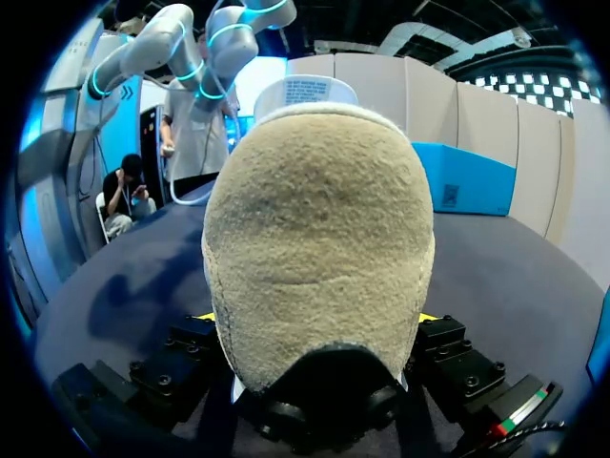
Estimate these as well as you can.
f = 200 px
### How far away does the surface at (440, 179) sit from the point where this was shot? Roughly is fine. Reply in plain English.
The camera is separated from the surface at (440, 179) by 0.34 meters.

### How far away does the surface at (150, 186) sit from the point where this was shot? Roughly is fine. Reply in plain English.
The camera is separated from the surface at (150, 186) by 1.96 meters.

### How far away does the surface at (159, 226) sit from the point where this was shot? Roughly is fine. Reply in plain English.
The camera is separated from the surface at (159, 226) by 0.29 meters.

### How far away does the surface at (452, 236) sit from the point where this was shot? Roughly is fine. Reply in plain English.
The camera is separated from the surface at (452, 236) by 0.26 meters.

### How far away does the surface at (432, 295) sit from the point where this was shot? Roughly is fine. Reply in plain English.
The camera is separated from the surface at (432, 295) by 0.15 meters.

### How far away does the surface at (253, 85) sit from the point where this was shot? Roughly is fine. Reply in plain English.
The camera is separated from the surface at (253, 85) by 1.40 meters.

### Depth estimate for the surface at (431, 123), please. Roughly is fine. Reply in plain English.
Looking through the camera, the surface at (431, 123) is about 1.53 meters away.

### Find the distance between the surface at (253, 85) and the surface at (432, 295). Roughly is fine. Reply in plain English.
A string stretched from the surface at (253, 85) to the surface at (432, 295) would measure 2.02 meters.

